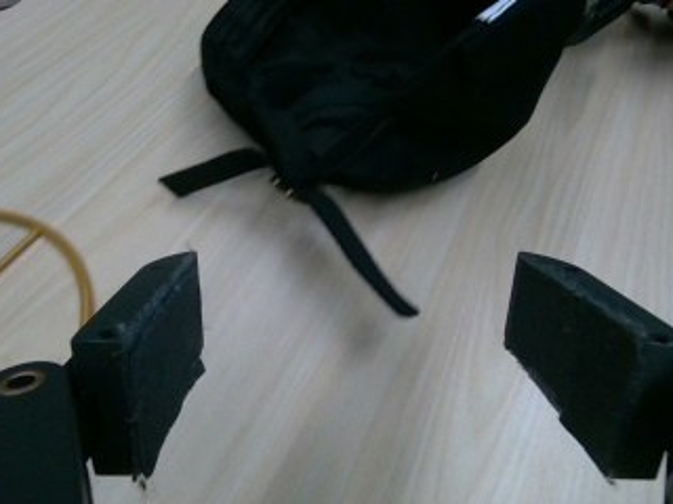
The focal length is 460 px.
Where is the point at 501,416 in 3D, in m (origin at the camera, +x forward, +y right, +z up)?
(0.189, 0.067, -0.067)

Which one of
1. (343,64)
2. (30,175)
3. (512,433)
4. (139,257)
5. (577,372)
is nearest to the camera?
(577,372)

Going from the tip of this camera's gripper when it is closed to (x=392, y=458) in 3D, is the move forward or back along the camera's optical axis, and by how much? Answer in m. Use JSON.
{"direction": "forward", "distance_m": 0.064}

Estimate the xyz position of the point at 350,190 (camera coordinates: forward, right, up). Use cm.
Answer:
(25.4, 0.7, 3.4)

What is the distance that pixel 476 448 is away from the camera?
18.1cm

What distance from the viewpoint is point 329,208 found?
0.655ft

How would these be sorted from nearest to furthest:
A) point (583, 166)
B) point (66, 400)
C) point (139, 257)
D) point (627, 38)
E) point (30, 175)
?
point (66, 400) < point (139, 257) < point (30, 175) < point (583, 166) < point (627, 38)

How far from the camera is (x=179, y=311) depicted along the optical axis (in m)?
0.08

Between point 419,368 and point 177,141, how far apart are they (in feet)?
0.62

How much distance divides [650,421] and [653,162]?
0.26 meters

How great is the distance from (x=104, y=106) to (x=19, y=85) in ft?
0.22

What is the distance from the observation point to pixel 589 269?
23.2cm

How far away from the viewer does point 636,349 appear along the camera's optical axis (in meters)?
0.07

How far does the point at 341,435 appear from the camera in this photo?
7.13 inches

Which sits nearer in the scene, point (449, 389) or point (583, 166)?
point (449, 389)

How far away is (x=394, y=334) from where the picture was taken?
20.7 centimetres

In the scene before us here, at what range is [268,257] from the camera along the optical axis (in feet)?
0.74

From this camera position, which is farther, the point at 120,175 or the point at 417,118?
the point at 120,175

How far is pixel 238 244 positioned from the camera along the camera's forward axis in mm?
230

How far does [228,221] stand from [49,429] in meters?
0.19

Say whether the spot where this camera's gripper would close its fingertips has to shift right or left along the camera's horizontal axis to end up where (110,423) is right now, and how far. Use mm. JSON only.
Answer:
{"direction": "left", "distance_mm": 38}

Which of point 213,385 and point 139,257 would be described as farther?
point 139,257

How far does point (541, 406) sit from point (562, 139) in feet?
0.56

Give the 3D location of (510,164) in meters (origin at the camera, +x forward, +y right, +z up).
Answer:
(0.272, 0.101, 0.051)

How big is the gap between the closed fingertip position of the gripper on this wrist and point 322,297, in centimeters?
10.4

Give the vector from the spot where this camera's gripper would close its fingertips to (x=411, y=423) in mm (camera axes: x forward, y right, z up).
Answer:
(71, 26, -62)

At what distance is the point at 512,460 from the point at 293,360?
0.10 metres
